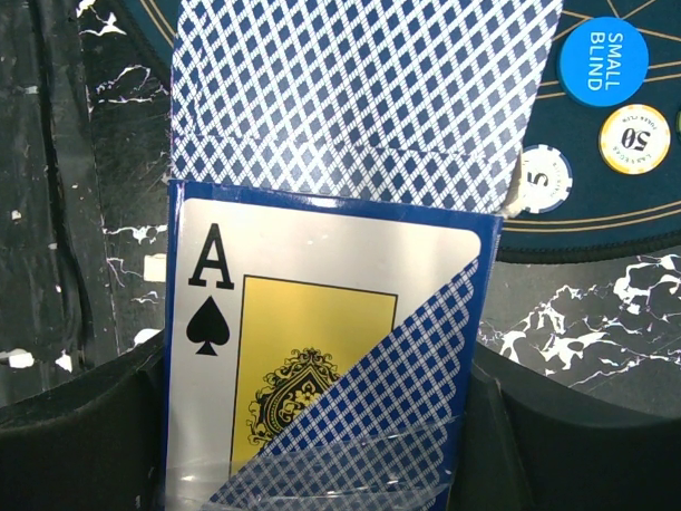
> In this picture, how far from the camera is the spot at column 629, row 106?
286 millimetres
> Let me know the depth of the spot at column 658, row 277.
300 millimetres
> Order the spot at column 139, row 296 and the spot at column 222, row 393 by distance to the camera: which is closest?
the spot at column 222, row 393
